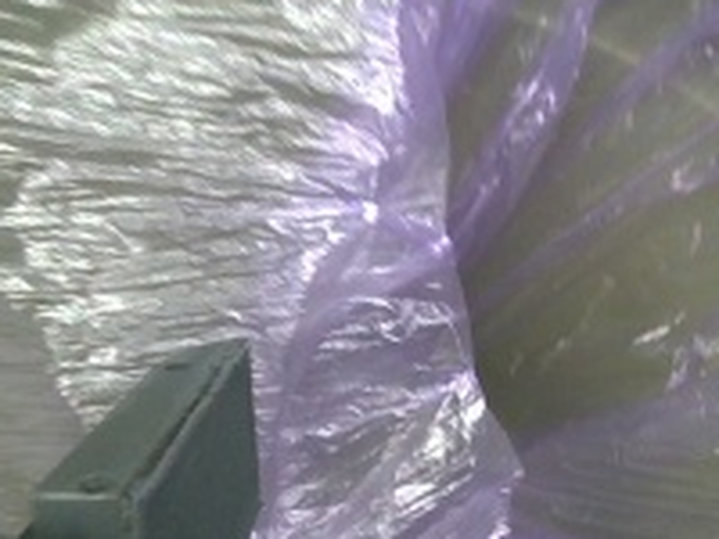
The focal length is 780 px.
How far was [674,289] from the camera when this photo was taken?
0.562ft

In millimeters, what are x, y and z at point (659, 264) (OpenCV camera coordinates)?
(69, -1, 175)

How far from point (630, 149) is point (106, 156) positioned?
0.109 metres

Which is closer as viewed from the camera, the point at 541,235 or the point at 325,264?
the point at 325,264

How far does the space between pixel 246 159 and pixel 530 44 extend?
0.268 ft

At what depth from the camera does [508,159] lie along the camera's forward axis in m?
0.181

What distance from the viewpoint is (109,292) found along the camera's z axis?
4.93 inches

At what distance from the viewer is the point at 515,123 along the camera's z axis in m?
0.179

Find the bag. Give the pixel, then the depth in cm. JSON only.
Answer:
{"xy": [41, 163], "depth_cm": 12.8}

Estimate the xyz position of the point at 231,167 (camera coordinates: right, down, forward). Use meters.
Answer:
(-0.020, -0.016, 0.131)

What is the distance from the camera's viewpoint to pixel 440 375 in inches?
5.20

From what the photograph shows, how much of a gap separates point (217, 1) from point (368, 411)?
7.2 centimetres

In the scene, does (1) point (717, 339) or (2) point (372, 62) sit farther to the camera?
(1) point (717, 339)

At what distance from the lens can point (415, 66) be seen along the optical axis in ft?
0.446

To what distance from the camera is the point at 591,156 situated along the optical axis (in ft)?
0.582

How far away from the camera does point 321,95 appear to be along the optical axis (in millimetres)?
132

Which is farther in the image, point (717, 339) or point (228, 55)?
point (717, 339)
